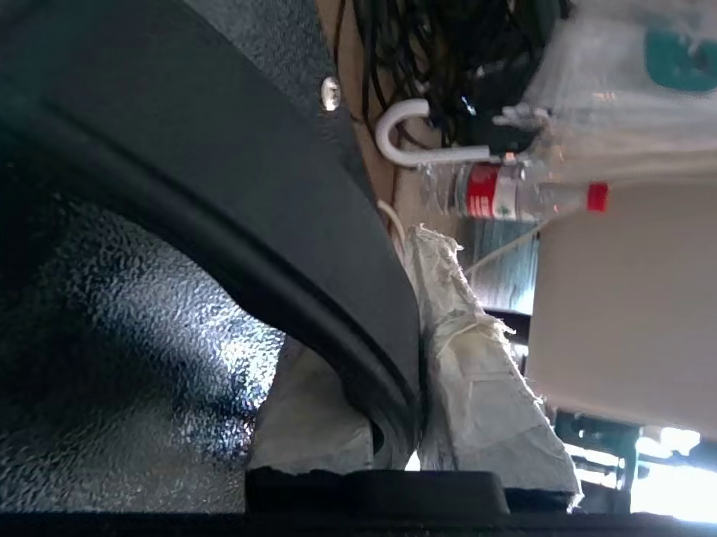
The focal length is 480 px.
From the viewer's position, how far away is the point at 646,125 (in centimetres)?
44.5

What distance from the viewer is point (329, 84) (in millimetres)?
356

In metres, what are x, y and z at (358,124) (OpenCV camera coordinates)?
(-0.001, -0.122, 0.408)

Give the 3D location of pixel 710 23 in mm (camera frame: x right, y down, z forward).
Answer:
(293, -205, 410)

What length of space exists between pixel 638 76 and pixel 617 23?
0.05 m

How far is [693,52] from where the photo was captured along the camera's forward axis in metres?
0.42

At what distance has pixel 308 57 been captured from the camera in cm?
32.5

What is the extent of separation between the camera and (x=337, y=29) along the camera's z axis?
36.3 cm

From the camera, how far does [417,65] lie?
47.0cm

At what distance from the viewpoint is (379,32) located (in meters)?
0.41

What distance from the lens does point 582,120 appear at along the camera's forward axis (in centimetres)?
45.4

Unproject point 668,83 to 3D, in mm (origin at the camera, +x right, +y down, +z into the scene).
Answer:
(272, -164, 433)

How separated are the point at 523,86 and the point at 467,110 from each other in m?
0.06

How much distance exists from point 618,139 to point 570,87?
6.5 centimetres

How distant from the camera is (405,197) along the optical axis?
49.6 cm
